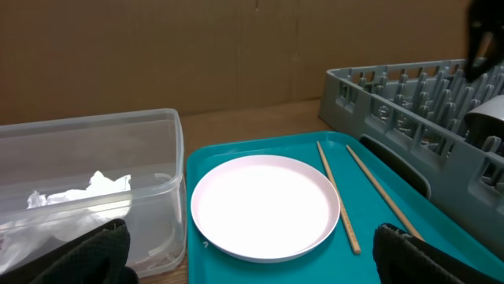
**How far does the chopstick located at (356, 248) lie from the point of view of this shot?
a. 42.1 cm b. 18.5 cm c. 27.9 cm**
c

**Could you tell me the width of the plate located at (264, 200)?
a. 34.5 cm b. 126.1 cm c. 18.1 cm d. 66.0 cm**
c

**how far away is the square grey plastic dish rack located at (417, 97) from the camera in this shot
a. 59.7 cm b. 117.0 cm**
a

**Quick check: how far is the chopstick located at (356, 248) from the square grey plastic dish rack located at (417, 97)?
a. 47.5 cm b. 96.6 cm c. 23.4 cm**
a

